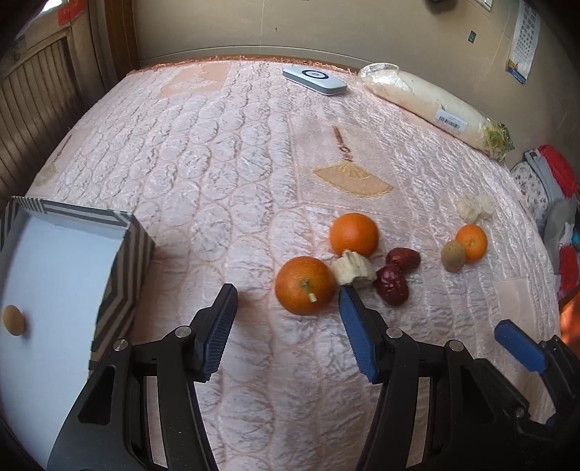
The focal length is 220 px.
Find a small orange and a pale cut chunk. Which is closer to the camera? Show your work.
Small orange: at (471, 243), depth ≈ 14.2 cm
Pale cut chunk: at (353, 270), depth ≈ 11.8 cm
Comparison: 11.8 < 14.2
Closer to the camera: pale cut chunk
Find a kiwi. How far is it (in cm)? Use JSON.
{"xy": [453, 255], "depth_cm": 14.2}
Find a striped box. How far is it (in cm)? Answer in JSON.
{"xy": [120, 272], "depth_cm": 9.1}
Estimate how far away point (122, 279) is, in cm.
9.3
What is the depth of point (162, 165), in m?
0.17
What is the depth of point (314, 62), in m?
0.37
